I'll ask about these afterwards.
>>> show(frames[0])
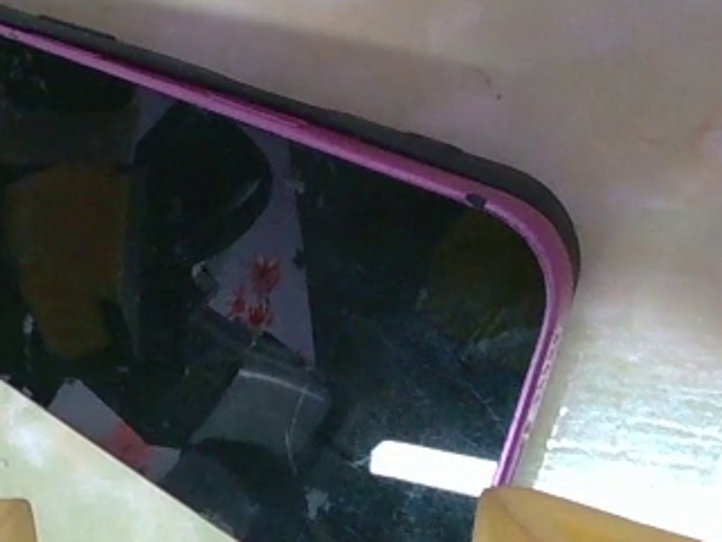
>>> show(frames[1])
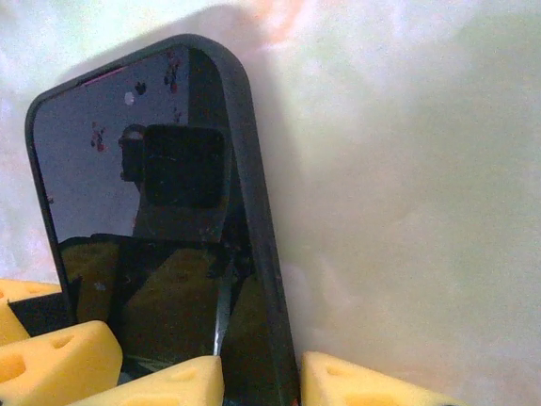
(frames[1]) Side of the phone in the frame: left.
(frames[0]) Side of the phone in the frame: left.
